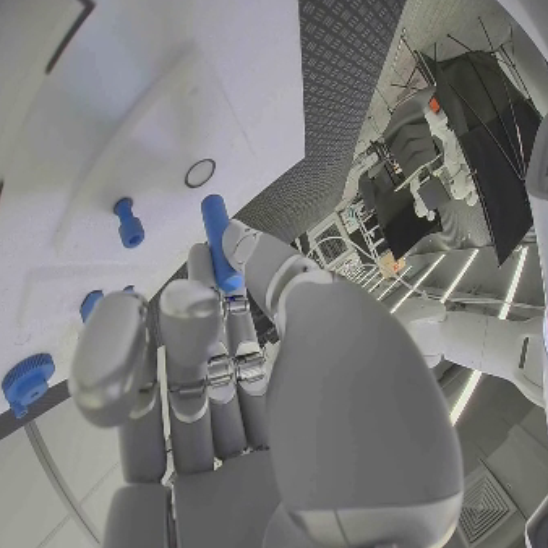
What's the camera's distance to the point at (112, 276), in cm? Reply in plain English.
The point at (112, 276) is at a depth of 15.3 cm.

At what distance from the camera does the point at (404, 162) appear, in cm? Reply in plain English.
The z-distance from the camera to the point at (404, 162) is 137.8 cm.

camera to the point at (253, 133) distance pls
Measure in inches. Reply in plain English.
From the viewpoint of this photo, the point at (253, 133) is 5.8 in away.

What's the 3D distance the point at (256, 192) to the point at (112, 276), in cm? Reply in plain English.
Between the point at (256, 192) and the point at (112, 276), the distance is 15.1 cm.

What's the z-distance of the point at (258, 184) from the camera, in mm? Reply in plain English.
The distance between the lens and the point at (258, 184) is 216 mm.

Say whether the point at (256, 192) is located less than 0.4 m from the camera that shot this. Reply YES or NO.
YES

